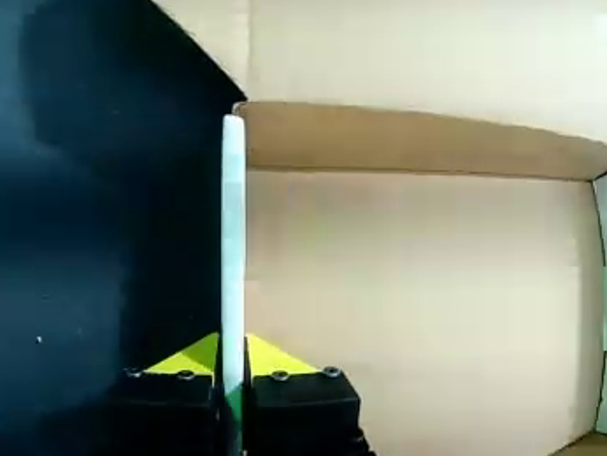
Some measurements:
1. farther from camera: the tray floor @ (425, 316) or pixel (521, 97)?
The tray floor @ (425, 316).
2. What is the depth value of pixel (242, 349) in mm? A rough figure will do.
90mm.
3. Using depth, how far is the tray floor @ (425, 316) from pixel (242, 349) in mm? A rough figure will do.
77mm.
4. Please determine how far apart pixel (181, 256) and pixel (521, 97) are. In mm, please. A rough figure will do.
130mm.
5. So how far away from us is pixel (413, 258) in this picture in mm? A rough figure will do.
136mm.
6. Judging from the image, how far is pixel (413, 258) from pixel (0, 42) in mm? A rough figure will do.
186mm.
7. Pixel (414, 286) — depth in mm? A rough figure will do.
135mm.
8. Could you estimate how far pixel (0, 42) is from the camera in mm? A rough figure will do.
97mm.
